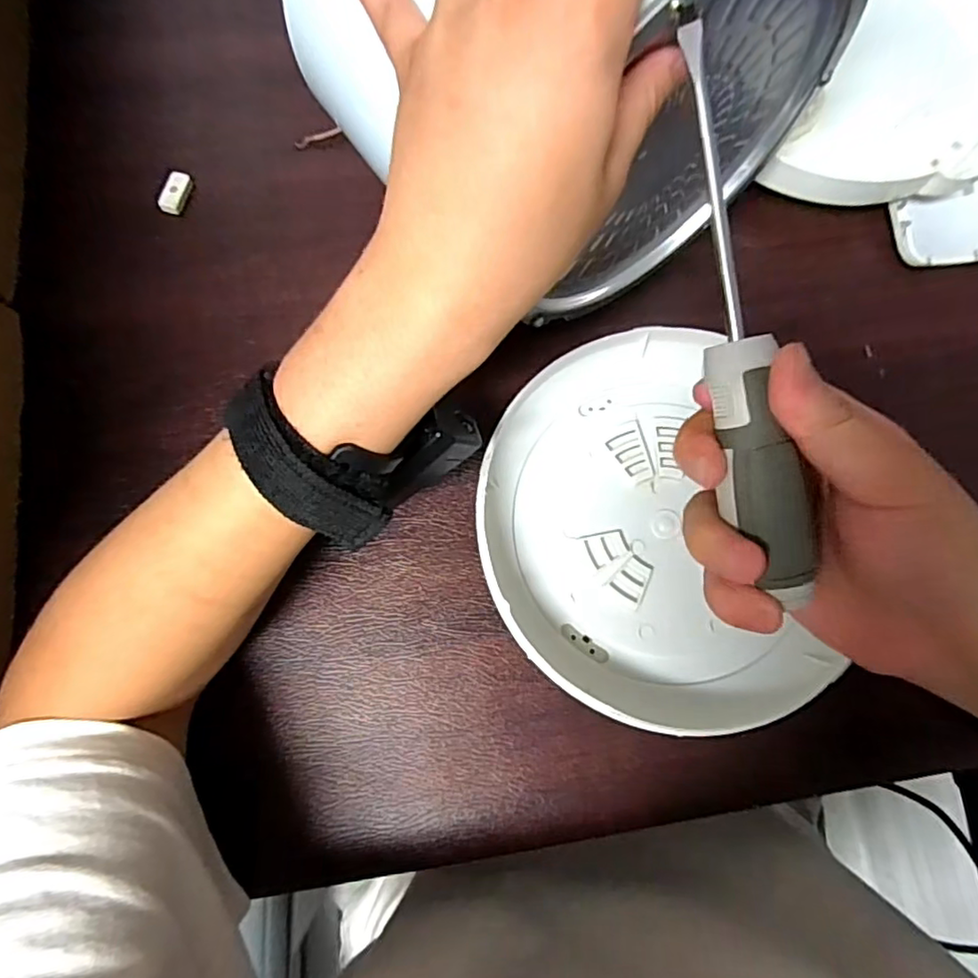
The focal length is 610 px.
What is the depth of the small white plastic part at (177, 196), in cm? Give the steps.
Edge pixels: (183, 172), (166, 214)
Physical size ~ 2.8 cm
Apparent size = sqrt((183 - 166)**2 + (214 - 172)**2) = 45 px
Depth = focal length * physical size / apparent size = 610 * 2.8 / 45 = 38.0 cm
